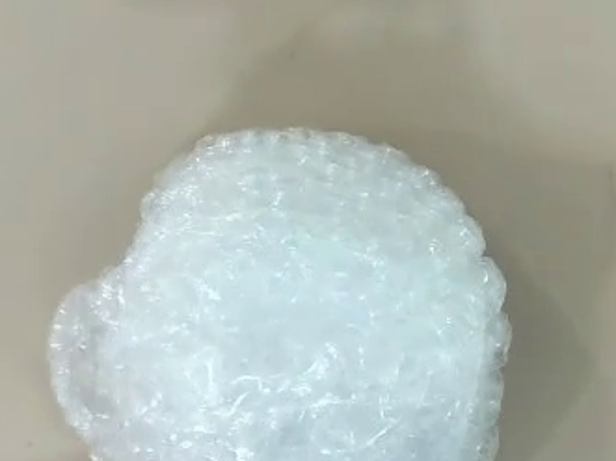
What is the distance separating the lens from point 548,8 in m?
0.157

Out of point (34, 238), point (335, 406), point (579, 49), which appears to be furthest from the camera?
point (34, 238)

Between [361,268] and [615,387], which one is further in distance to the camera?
[615,387]

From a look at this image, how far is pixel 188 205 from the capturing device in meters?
0.124

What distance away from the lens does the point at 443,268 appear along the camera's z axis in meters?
0.112

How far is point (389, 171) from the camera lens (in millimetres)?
131

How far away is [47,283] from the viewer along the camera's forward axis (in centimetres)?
18.4

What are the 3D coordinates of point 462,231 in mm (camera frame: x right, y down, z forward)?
(28, 0, 120)

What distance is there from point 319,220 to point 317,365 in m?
0.026

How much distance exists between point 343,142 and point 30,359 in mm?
120

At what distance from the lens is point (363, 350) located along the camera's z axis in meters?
0.106

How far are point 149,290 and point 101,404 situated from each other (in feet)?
0.083

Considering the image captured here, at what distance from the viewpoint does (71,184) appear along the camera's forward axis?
0.176 metres

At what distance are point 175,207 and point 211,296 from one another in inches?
0.89

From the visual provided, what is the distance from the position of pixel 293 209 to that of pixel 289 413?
0.036 meters

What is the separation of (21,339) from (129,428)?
0.313ft

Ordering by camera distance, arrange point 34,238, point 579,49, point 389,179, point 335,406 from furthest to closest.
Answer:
point 34,238 → point 579,49 → point 389,179 → point 335,406

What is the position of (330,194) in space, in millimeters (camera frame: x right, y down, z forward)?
(4, -7, 122)

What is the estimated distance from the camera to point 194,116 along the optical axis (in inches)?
6.67

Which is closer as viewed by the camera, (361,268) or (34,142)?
(361,268)

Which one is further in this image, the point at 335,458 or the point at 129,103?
the point at 129,103

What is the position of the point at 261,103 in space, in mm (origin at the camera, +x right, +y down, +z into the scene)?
(-11, -32, 168)

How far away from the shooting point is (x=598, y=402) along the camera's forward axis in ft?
0.614
